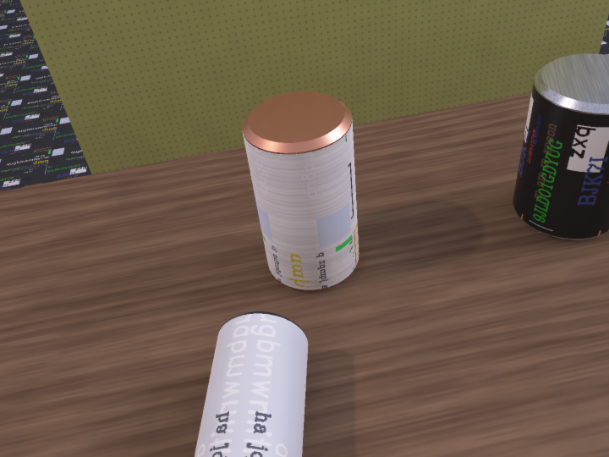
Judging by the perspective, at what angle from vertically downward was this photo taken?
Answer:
approximately 49°
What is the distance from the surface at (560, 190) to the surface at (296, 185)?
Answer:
approximately 0.18 m
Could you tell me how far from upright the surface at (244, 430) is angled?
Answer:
approximately 85°
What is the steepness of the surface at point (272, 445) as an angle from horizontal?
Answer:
approximately 36°
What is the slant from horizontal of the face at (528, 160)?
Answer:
approximately 90°
